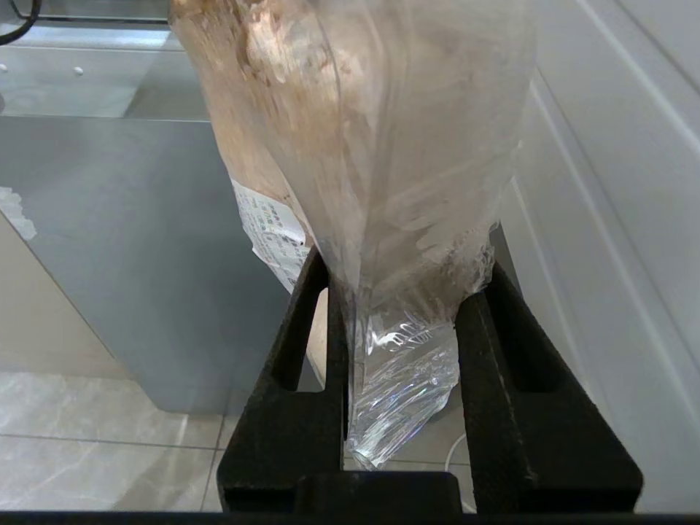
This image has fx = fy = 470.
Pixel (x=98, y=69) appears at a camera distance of 529 mm.
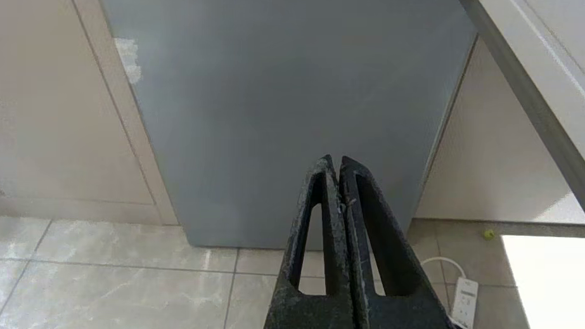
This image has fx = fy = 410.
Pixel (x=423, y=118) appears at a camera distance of 856 mm.
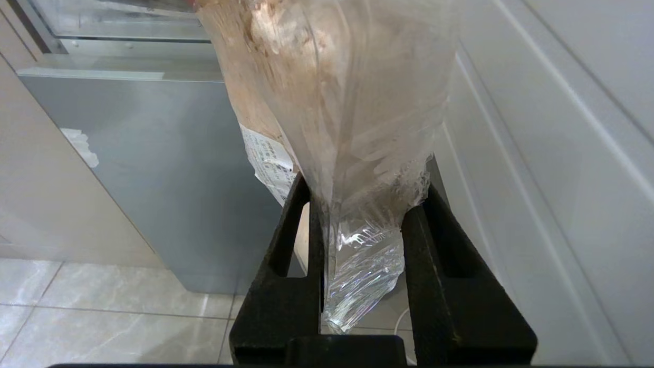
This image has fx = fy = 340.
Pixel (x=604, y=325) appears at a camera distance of 147 mm.
